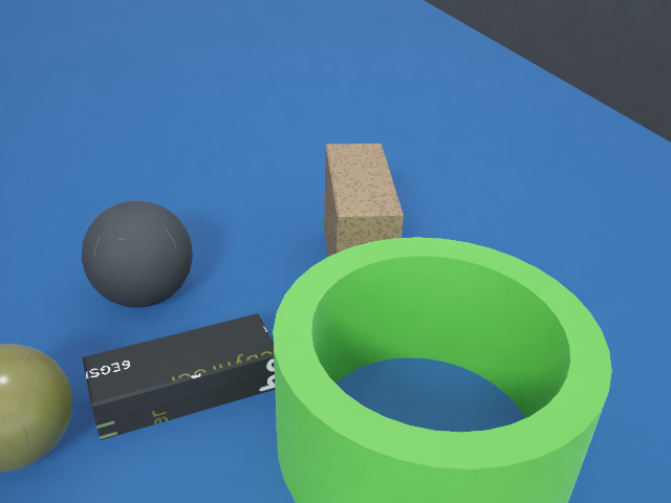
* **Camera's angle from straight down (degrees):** 54
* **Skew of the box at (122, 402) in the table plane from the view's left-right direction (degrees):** 23
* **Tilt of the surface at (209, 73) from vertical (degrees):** 90
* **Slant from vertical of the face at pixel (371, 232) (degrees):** 0
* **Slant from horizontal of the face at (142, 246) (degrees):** 50
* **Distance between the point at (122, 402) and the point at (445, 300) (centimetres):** 11.5
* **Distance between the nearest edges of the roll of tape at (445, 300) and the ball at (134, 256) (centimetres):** 6.0
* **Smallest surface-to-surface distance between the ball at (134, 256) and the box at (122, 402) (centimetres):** 2.6
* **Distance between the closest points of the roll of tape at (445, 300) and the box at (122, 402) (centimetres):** 0.4
